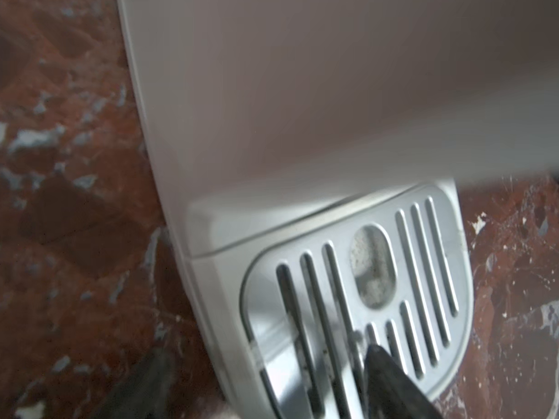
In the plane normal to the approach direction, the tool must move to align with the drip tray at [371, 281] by 0.038 meters to the right and 0.010 meters up.
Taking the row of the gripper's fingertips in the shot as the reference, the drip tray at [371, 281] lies above it.
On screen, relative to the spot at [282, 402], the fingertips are higher.
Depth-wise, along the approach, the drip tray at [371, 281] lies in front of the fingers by 0.022 meters.
